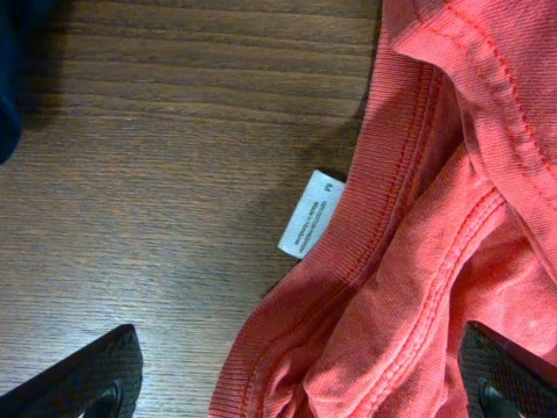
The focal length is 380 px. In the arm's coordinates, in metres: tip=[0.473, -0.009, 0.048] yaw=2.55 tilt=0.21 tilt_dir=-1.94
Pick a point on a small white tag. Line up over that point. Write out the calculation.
Small white tag: at (305, 228)
Where the gripper would land: (307, 271)
Offset right in the image ≈ -0.001 m
Offset up in the image ≈ 0.015 m
Image right, in the arm's axes = (cos(yaw), sin(yaw)) = (cos(2.55), sin(2.55)) = (-0.830, 0.558)
Image up, in the arm's axes = (-sin(yaw), cos(yaw)) = (-0.558, -0.830)
Move = offset right × image right + offset up × image up = -0.001 × (-0.830, 0.558) + 0.015 × (-0.558, -0.830) = (-0.008, -0.013) m
Target = tip + move = (0.473, -0.009) + (-0.008, -0.013) = (0.465, -0.022) m
Distance to move = √((-0.008)² + (-0.013)²) = 0.015 m
Lined up to begin with (within 0.02 m)? 0.015 < 0.02, so yes
